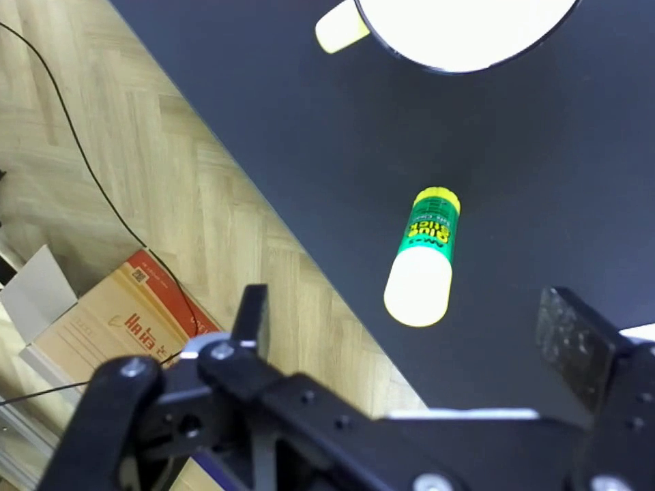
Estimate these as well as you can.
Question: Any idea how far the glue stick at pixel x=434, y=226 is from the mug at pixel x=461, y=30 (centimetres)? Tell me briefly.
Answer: I get 10.9 centimetres.

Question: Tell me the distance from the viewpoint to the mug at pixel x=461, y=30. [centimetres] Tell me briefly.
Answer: Somewhere near 20.4 centimetres.

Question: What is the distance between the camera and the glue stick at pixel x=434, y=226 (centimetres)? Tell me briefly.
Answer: Close to 28.1 centimetres.

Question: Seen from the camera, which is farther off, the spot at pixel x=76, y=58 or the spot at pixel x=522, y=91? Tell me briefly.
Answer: It would be the spot at pixel x=76, y=58.

